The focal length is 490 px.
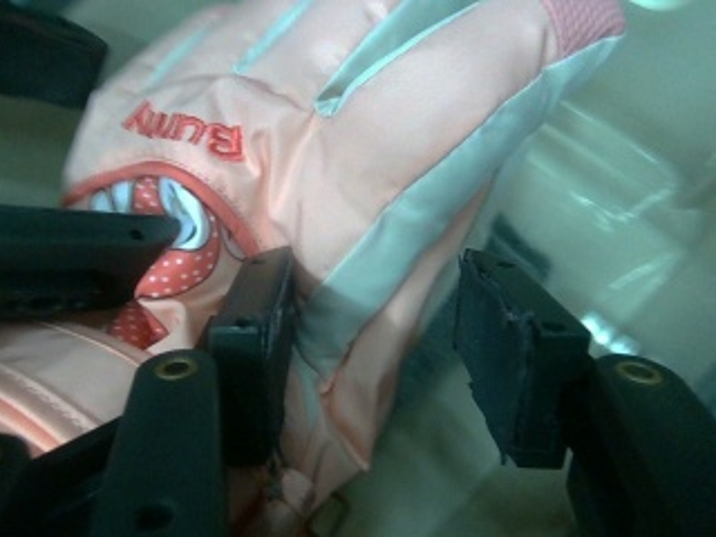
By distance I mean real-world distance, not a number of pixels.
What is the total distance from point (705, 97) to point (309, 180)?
126 millimetres

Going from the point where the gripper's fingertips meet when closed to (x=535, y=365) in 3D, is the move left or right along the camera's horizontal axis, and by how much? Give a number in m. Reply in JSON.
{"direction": "right", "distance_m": 0.023}

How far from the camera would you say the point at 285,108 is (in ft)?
0.310

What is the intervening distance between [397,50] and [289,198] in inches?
1.38

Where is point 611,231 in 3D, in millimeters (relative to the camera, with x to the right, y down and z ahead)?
(86, -13, 171)

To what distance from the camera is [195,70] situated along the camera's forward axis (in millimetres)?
109

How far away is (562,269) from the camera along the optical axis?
0.170 metres

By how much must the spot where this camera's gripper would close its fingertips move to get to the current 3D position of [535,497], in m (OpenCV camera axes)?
(0.052, 0.064, 0.039)

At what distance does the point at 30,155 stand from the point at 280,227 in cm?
12.7

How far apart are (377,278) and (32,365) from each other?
0.189 ft

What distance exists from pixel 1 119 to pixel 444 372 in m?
0.165

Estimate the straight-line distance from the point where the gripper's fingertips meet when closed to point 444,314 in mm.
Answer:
62

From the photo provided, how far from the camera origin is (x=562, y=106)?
18.7cm

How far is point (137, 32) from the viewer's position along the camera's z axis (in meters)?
0.161

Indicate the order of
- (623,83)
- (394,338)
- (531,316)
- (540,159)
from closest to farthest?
(531,316) < (394,338) < (623,83) < (540,159)

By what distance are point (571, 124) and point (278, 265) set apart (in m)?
0.148

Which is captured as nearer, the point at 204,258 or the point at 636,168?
the point at 204,258

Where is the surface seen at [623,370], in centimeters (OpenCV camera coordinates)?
(3.5, 1.3, 6.6)

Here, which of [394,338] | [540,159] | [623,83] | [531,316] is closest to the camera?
[531,316]

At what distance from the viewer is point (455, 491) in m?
0.154

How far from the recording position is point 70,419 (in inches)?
2.64

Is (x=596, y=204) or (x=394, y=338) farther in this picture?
(x=596, y=204)

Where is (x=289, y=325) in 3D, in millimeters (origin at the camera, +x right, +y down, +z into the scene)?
(-12, 10, 85)

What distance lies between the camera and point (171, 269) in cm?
9.6

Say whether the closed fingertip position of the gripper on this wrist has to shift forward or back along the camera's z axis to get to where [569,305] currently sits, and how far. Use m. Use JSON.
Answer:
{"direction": "forward", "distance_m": 0.053}

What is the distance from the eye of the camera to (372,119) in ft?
0.294

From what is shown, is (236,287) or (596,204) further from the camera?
(596,204)
